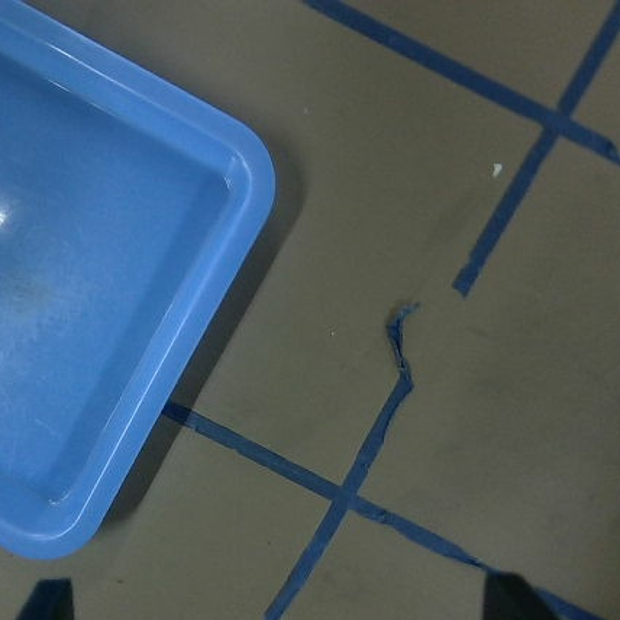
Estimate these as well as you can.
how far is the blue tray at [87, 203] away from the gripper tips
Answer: Approximately 0.278 m.
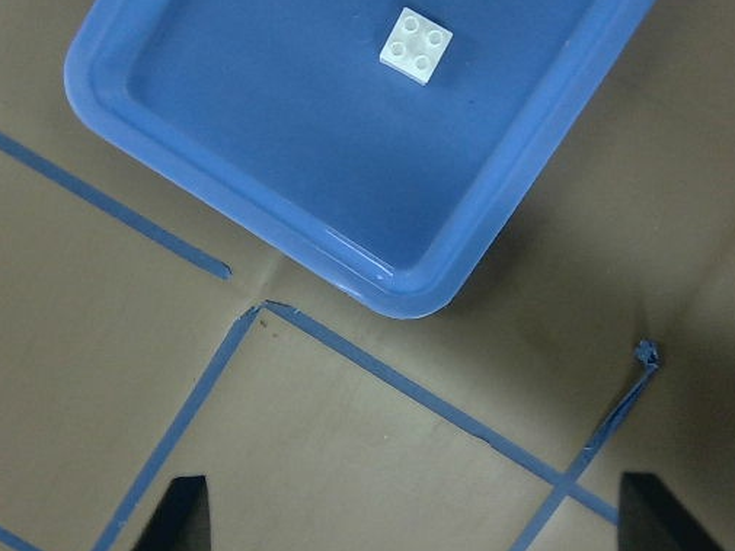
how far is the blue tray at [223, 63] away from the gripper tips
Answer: Approximately 0.322 m.
